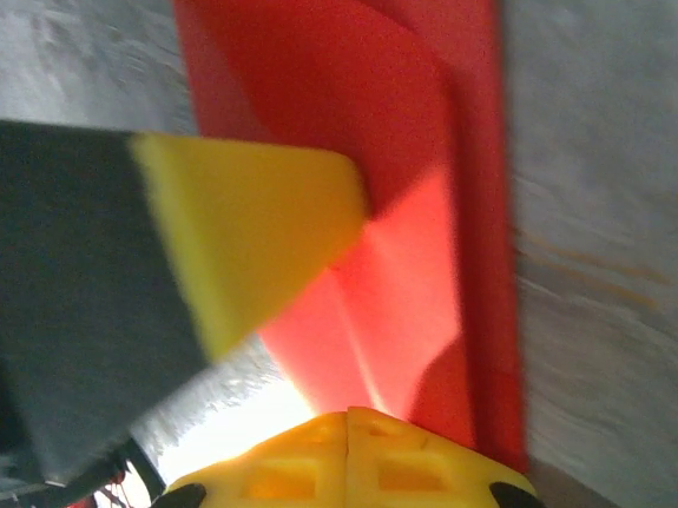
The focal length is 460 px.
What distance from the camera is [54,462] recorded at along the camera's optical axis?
0.231ft

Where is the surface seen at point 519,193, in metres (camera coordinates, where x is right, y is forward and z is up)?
(0.026, 0.066, 0.009)

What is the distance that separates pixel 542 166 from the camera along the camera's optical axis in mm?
62

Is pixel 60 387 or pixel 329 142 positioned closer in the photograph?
pixel 60 387

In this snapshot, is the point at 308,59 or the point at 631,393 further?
the point at 308,59

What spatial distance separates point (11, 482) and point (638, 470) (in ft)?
0.324

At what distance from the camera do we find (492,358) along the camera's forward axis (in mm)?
76

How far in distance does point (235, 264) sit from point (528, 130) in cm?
4.6

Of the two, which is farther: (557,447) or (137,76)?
(137,76)

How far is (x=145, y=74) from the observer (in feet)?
0.506

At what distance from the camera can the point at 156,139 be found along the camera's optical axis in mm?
63

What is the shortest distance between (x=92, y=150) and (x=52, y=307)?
0.077 ft

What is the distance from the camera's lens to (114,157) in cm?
6.3

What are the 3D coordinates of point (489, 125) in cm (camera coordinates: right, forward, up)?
(2.2, 6.6, 1.8)

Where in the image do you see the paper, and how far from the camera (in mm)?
(400, 270), 85 mm

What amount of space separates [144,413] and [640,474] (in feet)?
0.238

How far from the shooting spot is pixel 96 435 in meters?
0.070

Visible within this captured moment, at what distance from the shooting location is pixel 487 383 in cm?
7.8
